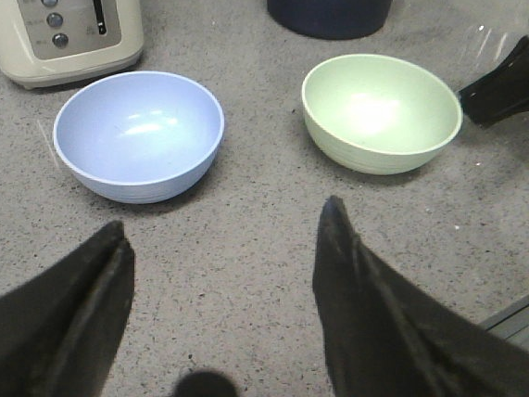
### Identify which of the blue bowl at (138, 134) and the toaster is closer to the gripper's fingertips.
The blue bowl.

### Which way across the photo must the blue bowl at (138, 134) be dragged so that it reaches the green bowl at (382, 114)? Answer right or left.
Right.

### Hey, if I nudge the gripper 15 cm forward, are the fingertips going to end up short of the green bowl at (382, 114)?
Yes.

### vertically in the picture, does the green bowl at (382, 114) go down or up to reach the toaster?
Up.

